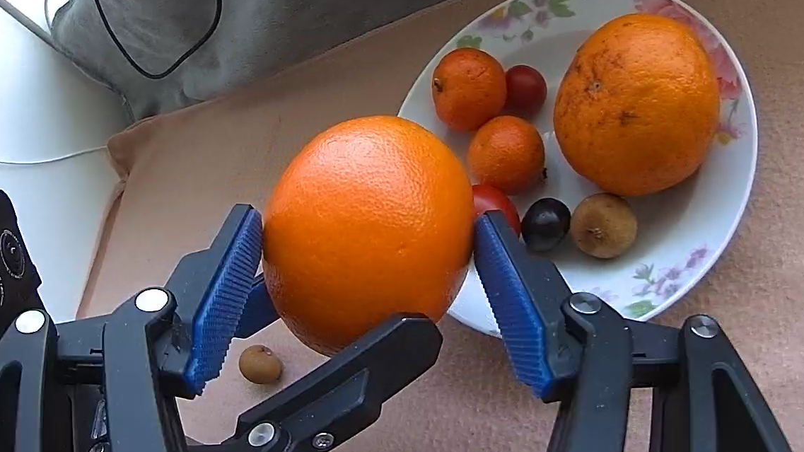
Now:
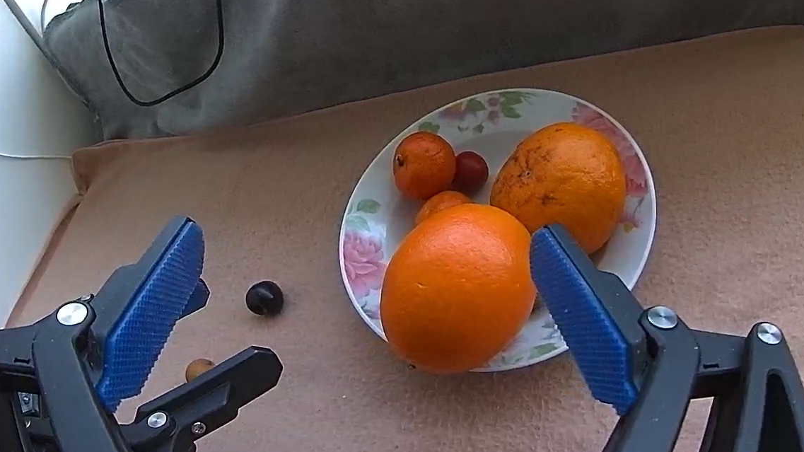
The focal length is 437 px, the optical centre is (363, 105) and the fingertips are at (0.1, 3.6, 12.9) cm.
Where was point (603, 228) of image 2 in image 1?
[699, 148]
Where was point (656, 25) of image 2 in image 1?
out of view
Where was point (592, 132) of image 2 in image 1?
[668, 23]
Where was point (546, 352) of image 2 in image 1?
[644, 312]
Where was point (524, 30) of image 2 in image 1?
out of view
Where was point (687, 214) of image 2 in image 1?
[785, 116]
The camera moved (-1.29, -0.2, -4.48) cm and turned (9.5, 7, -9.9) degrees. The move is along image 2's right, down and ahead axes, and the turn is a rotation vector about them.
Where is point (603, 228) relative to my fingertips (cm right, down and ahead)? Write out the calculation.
Match in image 1: (699, 148)
Lens distortion: large, but it has little effect on this depth
Without the rotation = (699, 148) rotated by (-9.5, -7, 9.9) degrees = (615, 267)
Shift in y = 267 - 228 = 39 px
Pixels from centre = 267 - 105 = 162 px
Depth = (focal length · move down - pixels from centre · move ahead) / shift = (437 · (-0.2) - 162 · (-4.48)) / 39 = (-87.4 - (-725.76)) / 39 = 638.36 / 39 = 16.4 cm
Right of the camera ≈ 10.5 cm
Down from the camera ≈ 5.4 cm
Offset = (right, down, depth) - fingertips = (10.5, 5.4, 16.4) - (0.1, 3.6, 12.9) = (10.4, 1.8, 3.5) cm
Between the fingers? no
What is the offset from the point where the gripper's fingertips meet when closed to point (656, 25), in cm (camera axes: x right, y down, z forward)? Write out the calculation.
Match in image 1: out of view, so can't triangulate
Depth by eye ≈ 25.6 cm
Right of the camera ≈ 20.9 cm
Down from the camera ≈ -5.7 cm
Offset = (right, down, depth) - fingertips = (20.9, -5.7, 25.6) - (0.1, 3.6, 12.9) = (20.8, -9.3, 12.7) cm
Between the fingers? no
